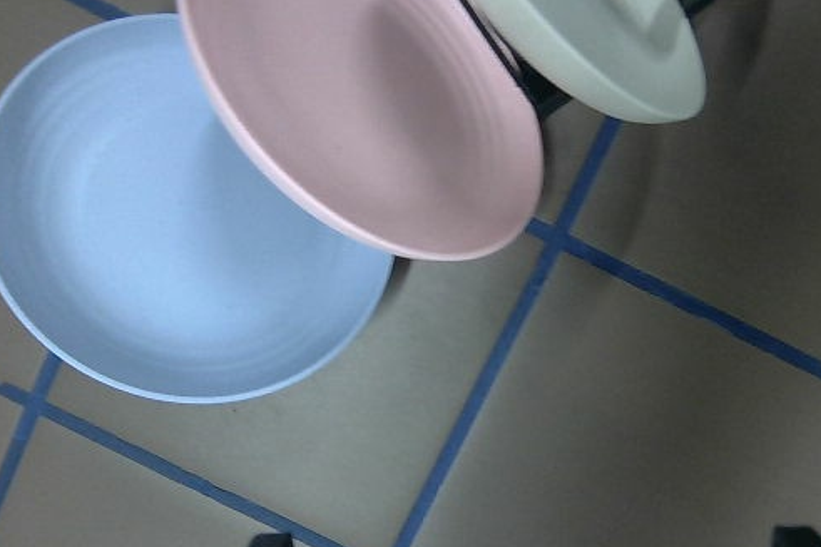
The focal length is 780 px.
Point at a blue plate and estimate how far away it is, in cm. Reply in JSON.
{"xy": [141, 248], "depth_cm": 42.3}
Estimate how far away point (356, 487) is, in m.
0.486
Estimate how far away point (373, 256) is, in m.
0.425
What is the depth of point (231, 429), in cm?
48.3
